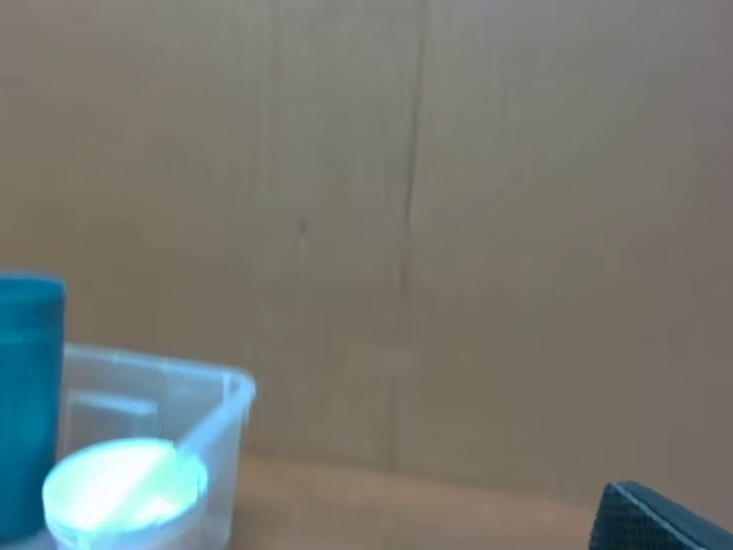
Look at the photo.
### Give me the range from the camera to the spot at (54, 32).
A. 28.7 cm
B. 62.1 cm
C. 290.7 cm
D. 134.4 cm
B. 62.1 cm

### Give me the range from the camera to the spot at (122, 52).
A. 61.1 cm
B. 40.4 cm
A. 61.1 cm

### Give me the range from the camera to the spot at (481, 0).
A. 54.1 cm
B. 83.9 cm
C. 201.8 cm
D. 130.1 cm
A. 54.1 cm

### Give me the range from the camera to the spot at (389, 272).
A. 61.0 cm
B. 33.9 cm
A. 61.0 cm

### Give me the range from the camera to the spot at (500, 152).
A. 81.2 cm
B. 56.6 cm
B. 56.6 cm

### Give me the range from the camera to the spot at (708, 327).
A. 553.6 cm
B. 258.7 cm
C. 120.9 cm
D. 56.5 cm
D. 56.5 cm

